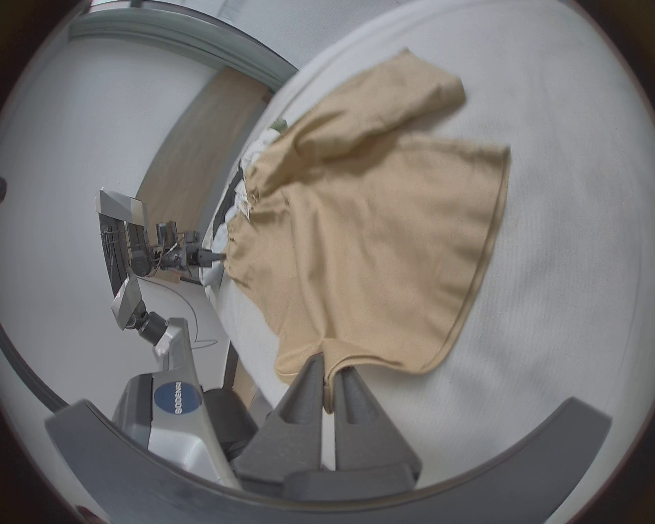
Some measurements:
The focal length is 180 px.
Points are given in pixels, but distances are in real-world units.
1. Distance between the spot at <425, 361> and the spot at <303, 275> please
Approximately 12.8 centimetres
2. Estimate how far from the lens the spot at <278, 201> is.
Approximately 25.7 centimetres
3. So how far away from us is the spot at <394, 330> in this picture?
Approximately 11.4 centimetres
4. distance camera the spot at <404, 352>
Approximately 10.3 centimetres
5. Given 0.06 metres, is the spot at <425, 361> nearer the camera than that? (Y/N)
N
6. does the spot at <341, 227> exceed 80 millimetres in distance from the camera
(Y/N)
Y
